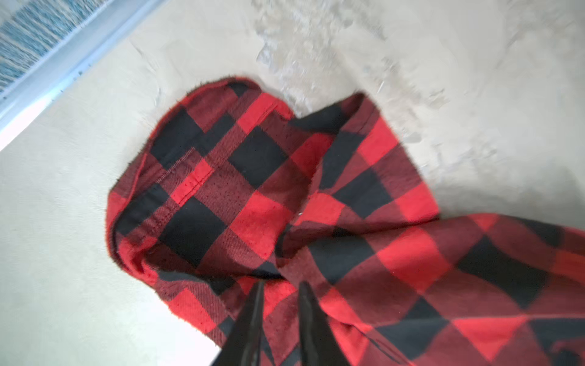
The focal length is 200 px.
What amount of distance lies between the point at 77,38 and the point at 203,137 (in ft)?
0.56

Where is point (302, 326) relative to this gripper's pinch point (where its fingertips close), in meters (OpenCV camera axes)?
(0.010, 0.007, -0.010)

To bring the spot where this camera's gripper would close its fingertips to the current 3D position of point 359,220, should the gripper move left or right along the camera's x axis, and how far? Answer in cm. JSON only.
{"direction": "right", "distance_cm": 6.1}

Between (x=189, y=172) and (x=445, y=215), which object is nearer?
(x=189, y=172)

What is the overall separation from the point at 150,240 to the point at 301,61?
0.621ft

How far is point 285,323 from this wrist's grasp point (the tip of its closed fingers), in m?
0.07

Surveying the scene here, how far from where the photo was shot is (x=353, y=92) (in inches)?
7.52

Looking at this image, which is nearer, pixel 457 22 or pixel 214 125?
pixel 214 125

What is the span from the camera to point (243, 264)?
16.4cm

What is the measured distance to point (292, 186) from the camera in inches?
6.78

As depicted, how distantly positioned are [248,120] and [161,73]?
8.4 centimetres

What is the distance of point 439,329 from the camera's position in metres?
0.14

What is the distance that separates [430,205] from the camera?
5.96 inches

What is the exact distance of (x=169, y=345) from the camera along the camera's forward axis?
167 mm

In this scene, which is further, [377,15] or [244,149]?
[377,15]

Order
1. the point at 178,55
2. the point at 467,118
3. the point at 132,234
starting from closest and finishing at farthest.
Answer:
the point at 132,234 → the point at 178,55 → the point at 467,118

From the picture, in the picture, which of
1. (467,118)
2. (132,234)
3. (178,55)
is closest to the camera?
(132,234)

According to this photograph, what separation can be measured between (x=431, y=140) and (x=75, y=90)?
319 mm

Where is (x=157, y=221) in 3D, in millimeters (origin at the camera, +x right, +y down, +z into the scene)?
(-97, 32, 160)

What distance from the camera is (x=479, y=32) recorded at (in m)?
0.21

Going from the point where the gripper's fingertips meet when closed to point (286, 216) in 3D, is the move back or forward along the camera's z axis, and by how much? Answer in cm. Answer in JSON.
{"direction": "forward", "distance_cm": 7.2}

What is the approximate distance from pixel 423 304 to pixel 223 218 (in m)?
0.15

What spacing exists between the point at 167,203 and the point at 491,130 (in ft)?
1.02

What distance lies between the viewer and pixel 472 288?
13.1 centimetres

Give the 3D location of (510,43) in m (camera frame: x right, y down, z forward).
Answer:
(0.236, -0.128, 0.210)

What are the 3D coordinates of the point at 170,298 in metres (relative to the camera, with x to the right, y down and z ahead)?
(-0.078, 0.080, 0.144)

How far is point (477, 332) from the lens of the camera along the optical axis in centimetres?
13.8
